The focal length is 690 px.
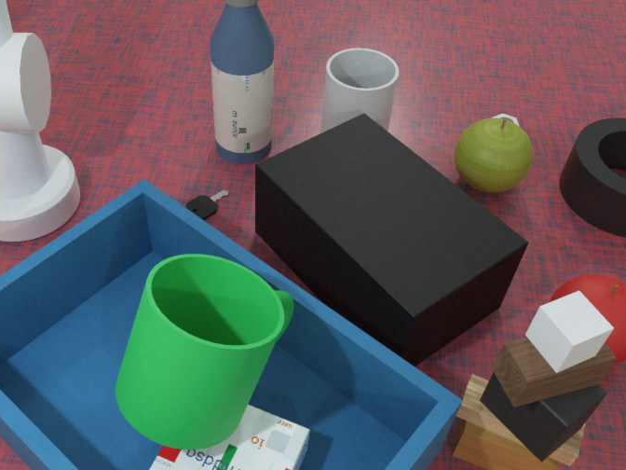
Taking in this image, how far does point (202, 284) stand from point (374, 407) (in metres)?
0.154

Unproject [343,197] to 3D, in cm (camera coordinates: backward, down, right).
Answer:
(-54.7, -3.0, 2.4)

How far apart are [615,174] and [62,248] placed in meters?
0.479

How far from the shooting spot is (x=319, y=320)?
18.97 inches

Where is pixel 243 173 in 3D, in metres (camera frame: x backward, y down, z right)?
(-0.680, -0.060, -0.068)

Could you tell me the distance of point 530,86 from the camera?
0.805m

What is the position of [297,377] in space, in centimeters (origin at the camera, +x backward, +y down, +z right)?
(-52.9, 10.8, -1.2)

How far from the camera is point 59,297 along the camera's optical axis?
533mm

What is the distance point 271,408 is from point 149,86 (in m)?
0.418

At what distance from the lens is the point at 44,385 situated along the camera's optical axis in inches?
20.06

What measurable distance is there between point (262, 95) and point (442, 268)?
24.5cm

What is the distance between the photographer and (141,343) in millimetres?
405

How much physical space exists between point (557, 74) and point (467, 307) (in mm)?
413

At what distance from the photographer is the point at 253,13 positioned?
58.8 centimetres

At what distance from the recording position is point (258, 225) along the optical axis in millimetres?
617

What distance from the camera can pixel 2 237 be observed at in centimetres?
59.5

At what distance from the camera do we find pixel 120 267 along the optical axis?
57.8 centimetres
